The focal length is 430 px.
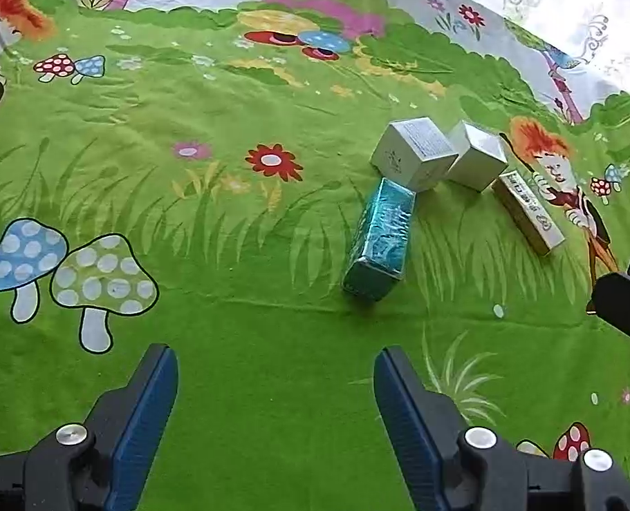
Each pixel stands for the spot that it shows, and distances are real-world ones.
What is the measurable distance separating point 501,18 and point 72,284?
0.656 m

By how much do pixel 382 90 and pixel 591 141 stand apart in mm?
327

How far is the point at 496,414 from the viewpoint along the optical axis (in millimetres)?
241

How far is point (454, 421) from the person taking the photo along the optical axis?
0.085 meters

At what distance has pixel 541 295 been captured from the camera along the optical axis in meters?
0.309

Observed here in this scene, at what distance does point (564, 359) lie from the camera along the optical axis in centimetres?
28.3

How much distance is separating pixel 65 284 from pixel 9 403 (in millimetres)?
71

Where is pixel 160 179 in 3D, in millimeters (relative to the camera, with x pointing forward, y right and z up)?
(250, -96, 47)

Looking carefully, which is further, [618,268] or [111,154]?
[618,268]

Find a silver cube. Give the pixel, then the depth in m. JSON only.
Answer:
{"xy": [477, 157], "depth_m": 0.314}

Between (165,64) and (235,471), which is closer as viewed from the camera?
(235,471)

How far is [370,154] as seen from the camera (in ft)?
1.069

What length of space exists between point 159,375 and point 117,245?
5.59 inches

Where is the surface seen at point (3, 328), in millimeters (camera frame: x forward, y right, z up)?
(169, -154, -38)

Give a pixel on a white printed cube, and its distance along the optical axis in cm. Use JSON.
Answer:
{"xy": [413, 150], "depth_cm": 28.0}

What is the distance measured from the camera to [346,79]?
14.84 inches

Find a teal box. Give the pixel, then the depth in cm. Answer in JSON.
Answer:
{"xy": [380, 240], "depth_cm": 23.8}

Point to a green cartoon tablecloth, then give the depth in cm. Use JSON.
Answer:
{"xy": [211, 315], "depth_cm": 21.6}

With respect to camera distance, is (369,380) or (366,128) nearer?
(369,380)

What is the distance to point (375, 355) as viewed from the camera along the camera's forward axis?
23.6cm

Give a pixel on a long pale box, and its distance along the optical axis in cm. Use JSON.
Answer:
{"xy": [527, 210], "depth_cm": 33.2}

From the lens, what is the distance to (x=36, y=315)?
180 millimetres
